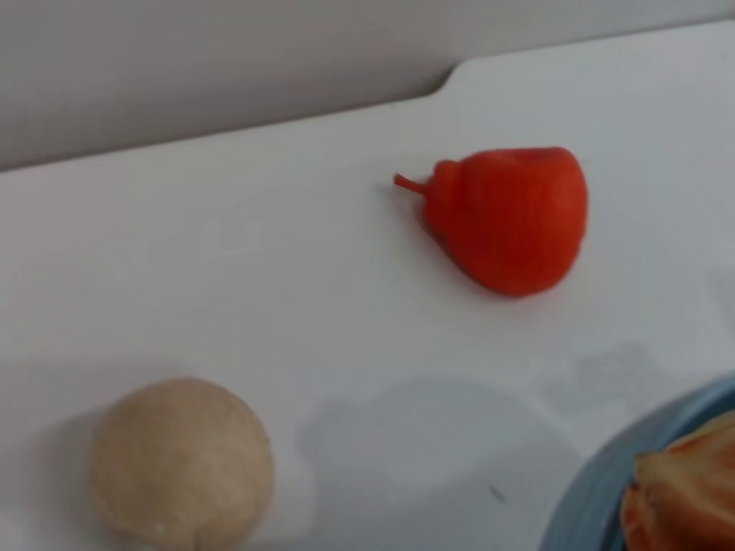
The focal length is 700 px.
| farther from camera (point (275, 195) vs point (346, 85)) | point (346, 85) |
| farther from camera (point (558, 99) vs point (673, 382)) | point (558, 99) |
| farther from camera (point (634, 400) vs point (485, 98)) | point (485, 98) |
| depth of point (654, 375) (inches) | 15 |
